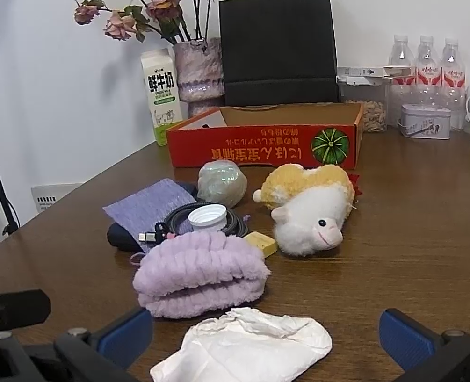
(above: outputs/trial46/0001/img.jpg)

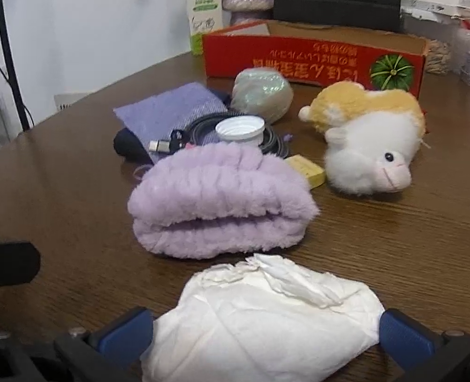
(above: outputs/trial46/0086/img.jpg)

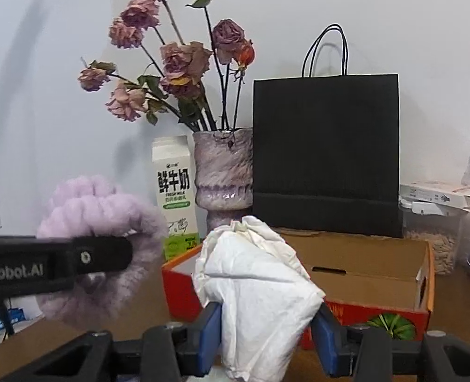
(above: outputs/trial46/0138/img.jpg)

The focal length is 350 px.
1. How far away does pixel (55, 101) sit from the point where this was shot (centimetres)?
101.0 centimetres or so.
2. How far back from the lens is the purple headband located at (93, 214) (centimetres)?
16.6 centimetres from the camera.
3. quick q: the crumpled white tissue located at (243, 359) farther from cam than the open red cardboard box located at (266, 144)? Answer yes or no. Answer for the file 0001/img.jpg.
no
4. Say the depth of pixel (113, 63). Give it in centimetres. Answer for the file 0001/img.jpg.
I'd say 98.5 centimetres.
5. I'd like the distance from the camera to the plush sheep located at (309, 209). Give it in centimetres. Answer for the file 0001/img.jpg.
The depth is 30.7 centimetres.
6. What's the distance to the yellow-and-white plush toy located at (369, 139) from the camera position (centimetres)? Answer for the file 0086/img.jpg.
Close to 22.2 centimetres.
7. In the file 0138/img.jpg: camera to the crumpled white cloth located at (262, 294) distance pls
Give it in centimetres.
About 12.8 centimetres.
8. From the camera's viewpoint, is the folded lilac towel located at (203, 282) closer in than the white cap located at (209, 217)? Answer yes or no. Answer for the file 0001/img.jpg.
yes
